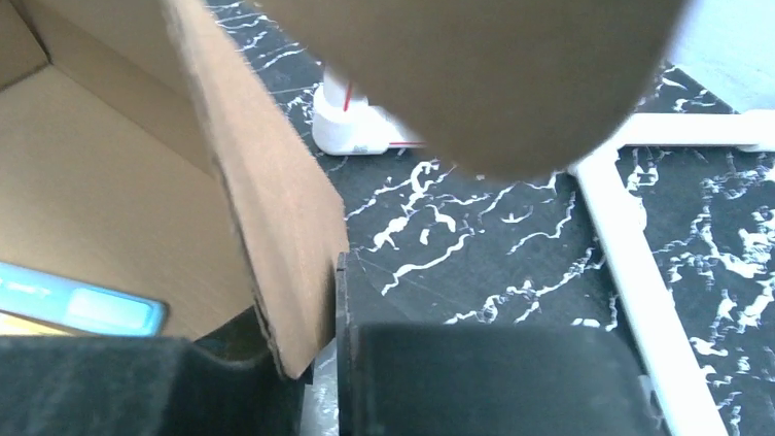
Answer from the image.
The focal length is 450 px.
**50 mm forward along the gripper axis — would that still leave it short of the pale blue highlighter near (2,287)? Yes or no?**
no

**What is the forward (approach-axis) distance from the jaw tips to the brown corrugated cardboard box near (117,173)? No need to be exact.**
about 123 mm

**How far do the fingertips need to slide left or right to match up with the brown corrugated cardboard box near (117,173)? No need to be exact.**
left by 142 mm

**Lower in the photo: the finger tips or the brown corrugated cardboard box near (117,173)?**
the finger tips

